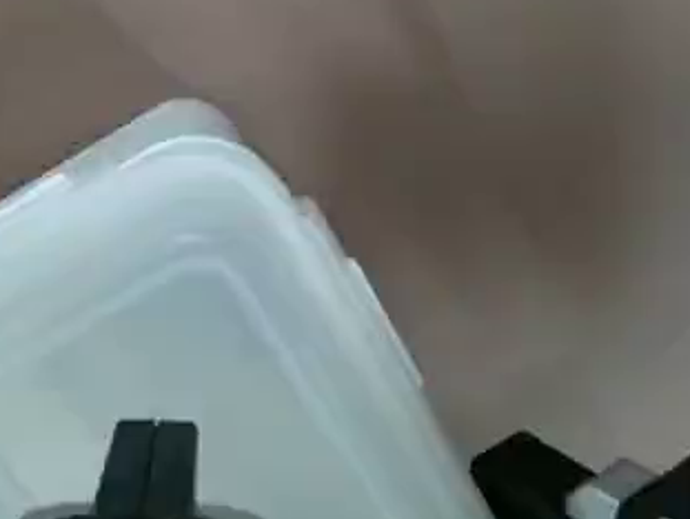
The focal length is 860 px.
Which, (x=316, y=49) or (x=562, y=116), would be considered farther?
(x=562, y=116)

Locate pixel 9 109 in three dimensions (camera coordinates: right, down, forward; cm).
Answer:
(-10.8, -4.8, 26.4)

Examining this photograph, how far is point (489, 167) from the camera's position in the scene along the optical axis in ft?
1.00

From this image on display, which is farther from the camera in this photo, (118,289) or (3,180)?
(3,180)

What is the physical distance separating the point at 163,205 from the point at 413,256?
0.15 meters

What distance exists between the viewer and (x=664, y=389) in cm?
34.8

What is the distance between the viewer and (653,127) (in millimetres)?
312

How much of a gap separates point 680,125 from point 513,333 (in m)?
0.09

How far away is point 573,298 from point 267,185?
0.605 ft

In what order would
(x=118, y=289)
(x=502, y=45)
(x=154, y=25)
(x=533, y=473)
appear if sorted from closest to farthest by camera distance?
1. (x=118, y=289)
2. (x=533, y=473)
3. (x=154, y=25)
4. (x=502, y=45)

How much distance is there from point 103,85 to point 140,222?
121 millimetres

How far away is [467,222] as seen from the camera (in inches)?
12.18

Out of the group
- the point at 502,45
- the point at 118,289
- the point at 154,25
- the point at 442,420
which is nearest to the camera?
the point at 118,289

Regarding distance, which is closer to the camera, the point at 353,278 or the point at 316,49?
the point at 353,278

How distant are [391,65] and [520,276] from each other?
0.09 m

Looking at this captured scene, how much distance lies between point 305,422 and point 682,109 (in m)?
0.20

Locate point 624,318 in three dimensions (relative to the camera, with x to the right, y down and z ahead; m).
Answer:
(0.100, 0.020, 0.334)

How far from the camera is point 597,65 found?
301 mm

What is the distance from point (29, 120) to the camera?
266 millimetres

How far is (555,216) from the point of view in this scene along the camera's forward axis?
315 mm

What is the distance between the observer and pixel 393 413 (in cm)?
18.6

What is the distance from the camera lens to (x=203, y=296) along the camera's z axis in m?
0.16

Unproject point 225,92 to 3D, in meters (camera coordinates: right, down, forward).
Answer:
(-0.039, -0.055, 0.277)
